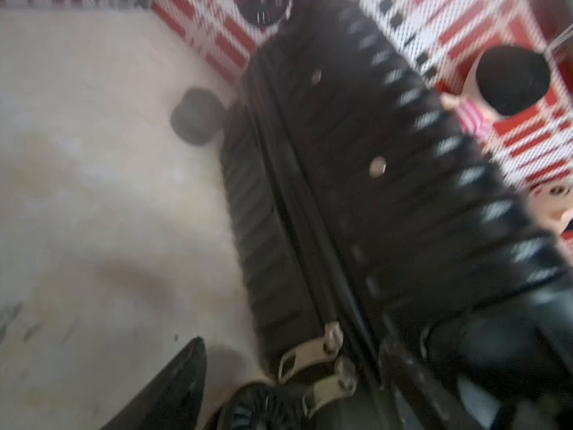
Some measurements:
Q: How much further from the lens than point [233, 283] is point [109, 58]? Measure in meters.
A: The front-to-back separation from point [233, 283] back to point [109, 58] is 0.049m.
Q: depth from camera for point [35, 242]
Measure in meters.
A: The distance from the camera to point [35, 242] is 0.157m.
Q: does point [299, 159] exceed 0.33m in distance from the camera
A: no
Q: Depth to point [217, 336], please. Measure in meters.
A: The camera is separated from point [217, 336] by 0.205m.
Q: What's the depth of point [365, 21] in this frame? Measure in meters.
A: The z-distance from the camera to point [365, 21] is 0.201m.
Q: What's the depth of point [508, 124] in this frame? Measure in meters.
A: Seen from the camera, point [508, 124] lies at a depth of 0.467m.
